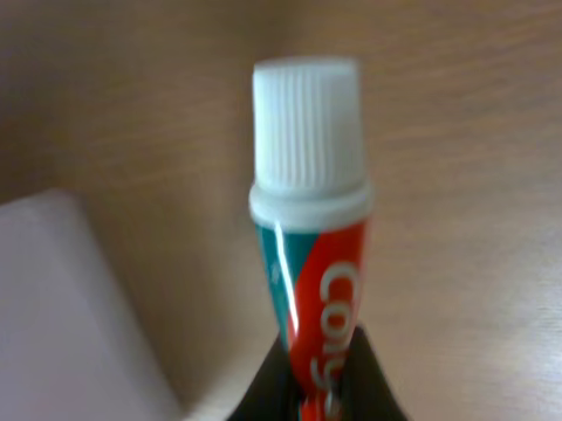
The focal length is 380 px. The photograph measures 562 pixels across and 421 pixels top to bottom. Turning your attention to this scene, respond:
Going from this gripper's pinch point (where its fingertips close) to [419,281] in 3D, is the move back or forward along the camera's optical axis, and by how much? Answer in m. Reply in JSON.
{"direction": "forward", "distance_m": 0.067}

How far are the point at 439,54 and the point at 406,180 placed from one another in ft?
0.156

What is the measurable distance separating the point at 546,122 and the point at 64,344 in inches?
9.88

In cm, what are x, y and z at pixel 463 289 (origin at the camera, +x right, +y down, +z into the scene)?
(7.7, 3.4, 15.6)

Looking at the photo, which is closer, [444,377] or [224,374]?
[444,377]

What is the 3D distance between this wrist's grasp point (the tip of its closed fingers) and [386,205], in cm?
8.1

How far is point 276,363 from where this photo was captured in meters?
0.074

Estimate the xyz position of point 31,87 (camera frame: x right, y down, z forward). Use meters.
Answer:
(-0.130, -0.065, 0.207)

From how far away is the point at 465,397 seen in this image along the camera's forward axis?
6.85 inches

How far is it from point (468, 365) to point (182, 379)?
17.4 centimetres

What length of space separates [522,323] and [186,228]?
0.533ft

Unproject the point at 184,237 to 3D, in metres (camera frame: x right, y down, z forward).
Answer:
(-0.050, 0.014, 0.205)

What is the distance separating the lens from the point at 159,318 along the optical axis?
234 millimetres

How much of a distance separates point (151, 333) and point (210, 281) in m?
0.067

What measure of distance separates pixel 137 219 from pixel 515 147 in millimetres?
184

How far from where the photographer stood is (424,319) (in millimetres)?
168

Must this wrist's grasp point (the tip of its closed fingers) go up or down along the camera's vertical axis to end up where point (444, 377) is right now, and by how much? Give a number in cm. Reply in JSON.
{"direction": "down", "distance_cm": 4.5}

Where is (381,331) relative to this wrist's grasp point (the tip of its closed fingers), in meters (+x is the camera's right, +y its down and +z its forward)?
(0.041, 0.024, 0.084)

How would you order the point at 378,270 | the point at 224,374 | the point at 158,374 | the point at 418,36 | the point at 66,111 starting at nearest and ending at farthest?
the point at 418,36
the point at 378,270
the point at 66,111
the point at 224,374
the point at 158,374

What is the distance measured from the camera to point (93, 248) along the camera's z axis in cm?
23.5

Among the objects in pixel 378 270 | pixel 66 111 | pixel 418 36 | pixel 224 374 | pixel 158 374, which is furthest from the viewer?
pixel 158 374

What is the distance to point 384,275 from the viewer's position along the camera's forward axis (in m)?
0.167

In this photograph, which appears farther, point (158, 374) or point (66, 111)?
point (158, 374)

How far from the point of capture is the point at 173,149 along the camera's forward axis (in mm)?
187

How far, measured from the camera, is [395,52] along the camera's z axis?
0.440 ft

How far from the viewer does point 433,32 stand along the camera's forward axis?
0.127 m
